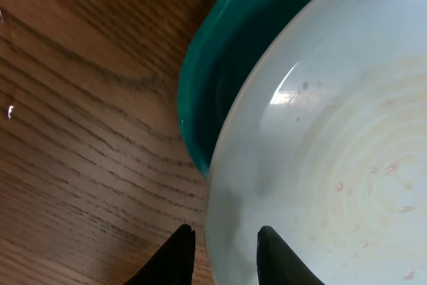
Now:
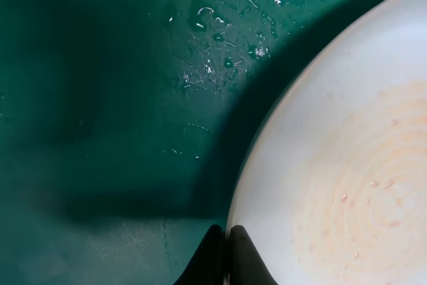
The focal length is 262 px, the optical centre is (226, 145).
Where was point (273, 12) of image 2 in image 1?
out of view
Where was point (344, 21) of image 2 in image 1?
out of view
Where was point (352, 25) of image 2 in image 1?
out of view
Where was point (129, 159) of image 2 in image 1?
out of view
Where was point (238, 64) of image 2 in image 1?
out of view
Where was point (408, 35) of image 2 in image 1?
out of view
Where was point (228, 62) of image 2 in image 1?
out of view
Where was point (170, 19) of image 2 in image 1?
out of view
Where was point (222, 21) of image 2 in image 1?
out of view
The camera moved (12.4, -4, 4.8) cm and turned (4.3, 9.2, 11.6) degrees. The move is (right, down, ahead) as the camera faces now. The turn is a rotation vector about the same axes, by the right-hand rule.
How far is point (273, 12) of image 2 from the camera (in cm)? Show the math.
Same point in image 1: out of view, so can't triangulate
Estimated depth ≈ 8.8 cm
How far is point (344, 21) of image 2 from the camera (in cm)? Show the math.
Same point in image 1: out of view, so can't triangulate
Estimated depth ≈ 9.2 cm
